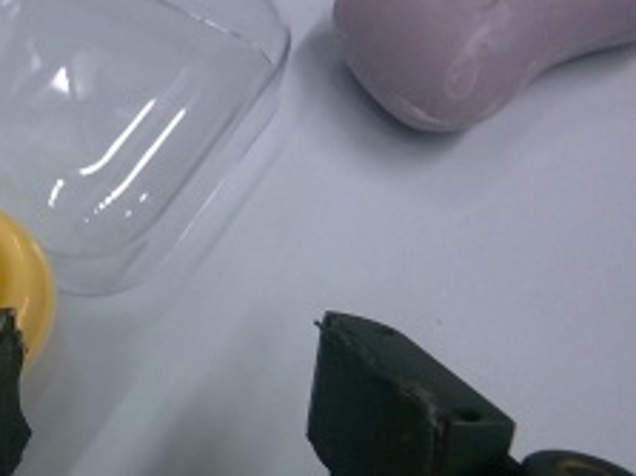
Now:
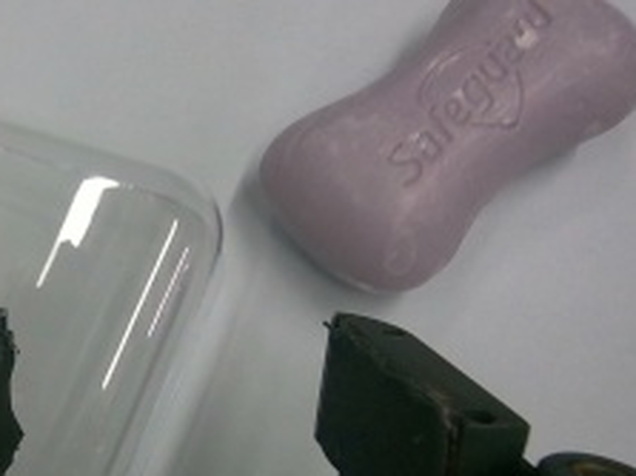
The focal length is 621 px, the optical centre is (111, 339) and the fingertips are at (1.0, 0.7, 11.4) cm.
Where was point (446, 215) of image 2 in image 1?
[513, 46]
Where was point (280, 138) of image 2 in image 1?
out of view
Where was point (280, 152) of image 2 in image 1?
out of view
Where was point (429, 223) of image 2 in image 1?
[495, 50]
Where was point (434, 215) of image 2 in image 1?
[502, 42]
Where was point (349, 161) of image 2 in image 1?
out of view
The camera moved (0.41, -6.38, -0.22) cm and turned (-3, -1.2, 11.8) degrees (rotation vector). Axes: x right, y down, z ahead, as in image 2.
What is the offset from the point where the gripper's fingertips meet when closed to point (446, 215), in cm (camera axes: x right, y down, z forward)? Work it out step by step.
In image 1: (513, 46)
Lens distortion: small
Corrected for the turn = (513, 46) rotated by (3, 1.2, -11.8) degrees = (469, -81)
Disparity in y = -81 - 215 = -296 px
Pixels from centre = -81 - 339 = -420 px
Depth = (focal length * move down - pixels from centre * move ahead) / disparity = (621 * (-6.38) - (-420) * (-0.22)) / (-296) = (-3961.98 - 92.4) / (-296) = -4054.38 / (-296) = 13.7 cm
Right of the camera = (x - centre x) * depth / focal length = (446 - 111) * 13.7 / 621 = 7.4 cm
Down from the camera = (y - centre y) * depth / focal length = (215 - 339) * 13.7 / 621 = -2.7 cm
Offset = (right, down, depth) - fingertips = (7.4, -2.7, 13.7) - (1.0, 0.7, 11.4) = (6.4, -3.4, 2.3) cm
Would the fingertips close on that exact spot? no
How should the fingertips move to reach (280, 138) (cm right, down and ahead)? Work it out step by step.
In image 1: out of view, so can't triangulate
Depth by eye ≈ 15.1 cm
Right of the camera = (x - centre x) * depth / focal length = (280 - 111) * 15.1 / 621 = 4.1 cm
Down from the camera = (y - centre y) * depth / focal length = (138 - 339) * 15.1 / 621 = -4.9 cm
Offset = (right, down, depth) - fingertips = (4.1, -4.9, 15.1) - (1.0, 0.7, 11.4) = (3.1, -5.6, 3.7) cm
Would the fingertips close on that exact spot? no
